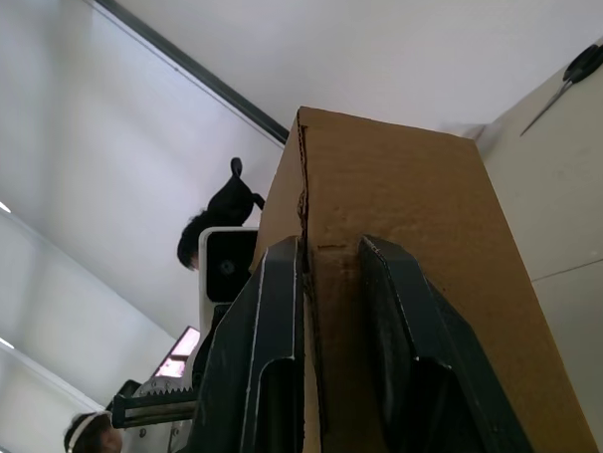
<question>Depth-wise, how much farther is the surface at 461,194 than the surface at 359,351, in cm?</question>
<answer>3.8 cm.</answer>
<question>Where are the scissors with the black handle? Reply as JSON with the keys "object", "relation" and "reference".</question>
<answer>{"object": "scissors", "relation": "on", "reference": "white surface"}</answer>
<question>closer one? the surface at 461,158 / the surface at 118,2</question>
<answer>The surface at 461,158.</answer>
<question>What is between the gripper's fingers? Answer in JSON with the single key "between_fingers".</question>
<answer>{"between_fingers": "brown cardboard object"}</answer>
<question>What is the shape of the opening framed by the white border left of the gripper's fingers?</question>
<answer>Rectangular with rounded corners</answer>
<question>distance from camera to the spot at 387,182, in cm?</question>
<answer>11.7 cm.</answer>
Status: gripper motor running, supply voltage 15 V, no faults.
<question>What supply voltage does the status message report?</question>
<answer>15 V</answer>
